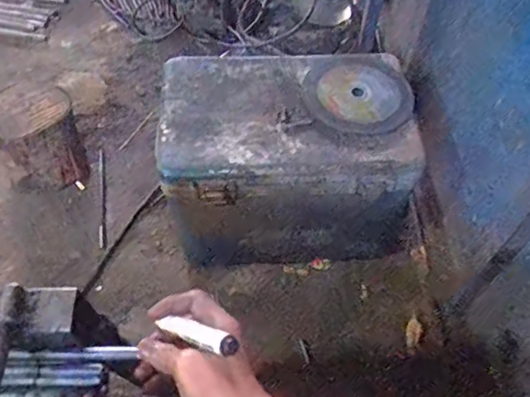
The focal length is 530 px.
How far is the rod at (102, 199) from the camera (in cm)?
135.9
